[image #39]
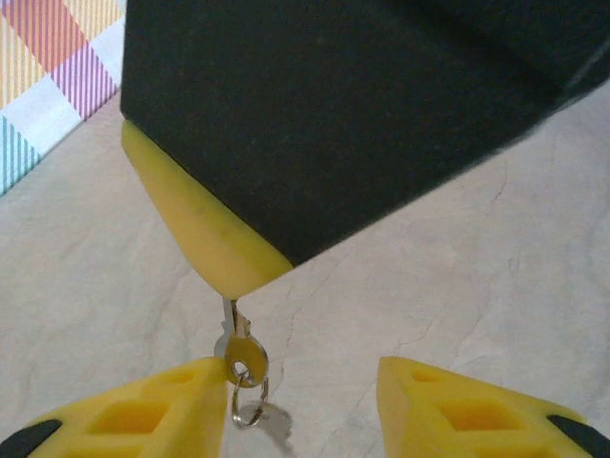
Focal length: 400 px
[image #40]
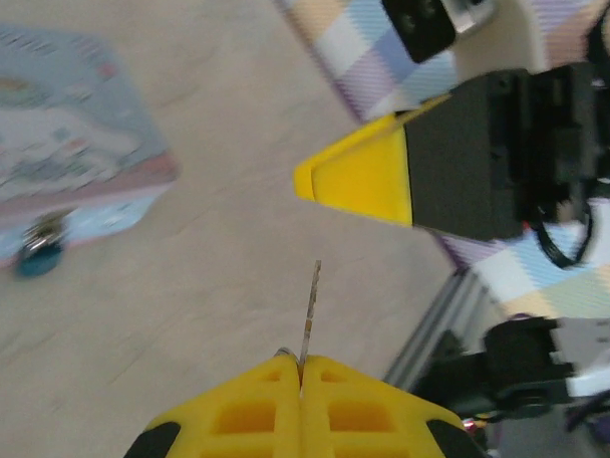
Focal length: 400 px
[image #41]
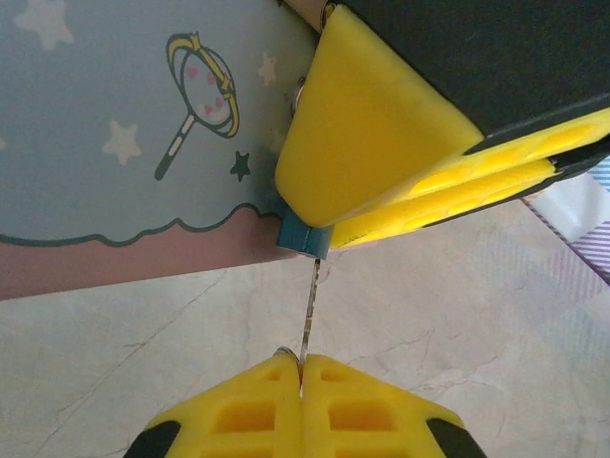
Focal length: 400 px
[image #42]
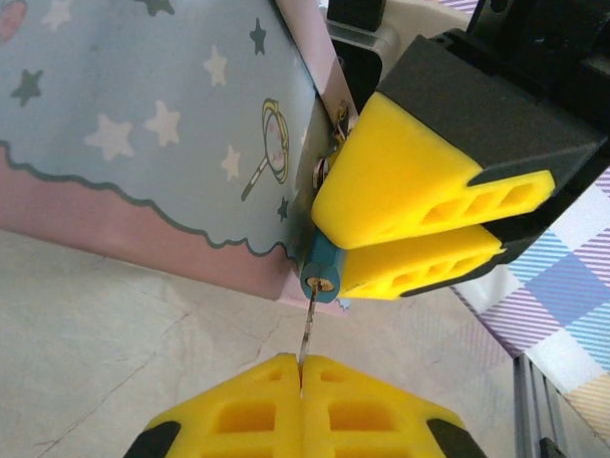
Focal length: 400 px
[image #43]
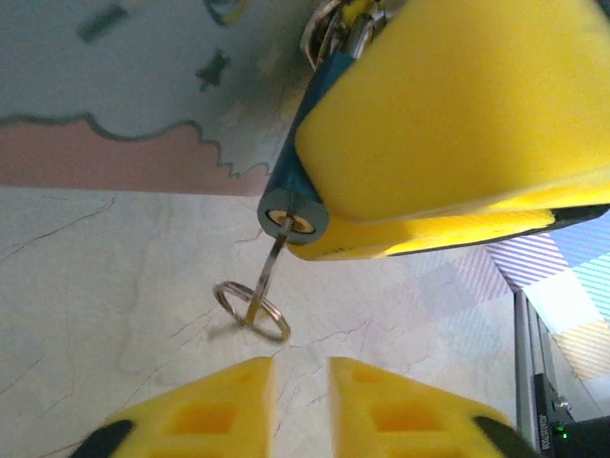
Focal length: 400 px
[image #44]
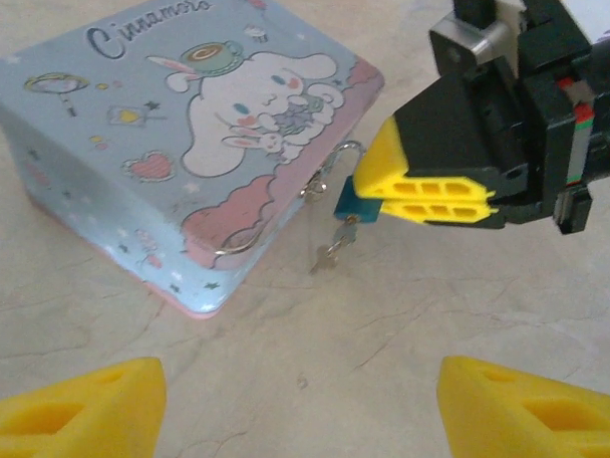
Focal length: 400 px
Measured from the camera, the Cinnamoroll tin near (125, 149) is 153 mm away.
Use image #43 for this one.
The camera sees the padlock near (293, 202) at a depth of 58 mm.
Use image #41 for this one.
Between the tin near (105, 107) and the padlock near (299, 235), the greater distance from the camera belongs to the padlock.
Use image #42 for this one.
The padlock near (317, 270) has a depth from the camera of 104 mm.
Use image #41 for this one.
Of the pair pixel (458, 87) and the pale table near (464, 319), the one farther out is the pale table near (464, 319).
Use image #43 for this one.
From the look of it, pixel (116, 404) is 106 mm from the camera.
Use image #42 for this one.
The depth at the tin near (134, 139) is 56 mm.
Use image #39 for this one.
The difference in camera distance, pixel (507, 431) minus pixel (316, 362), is -232 mm.
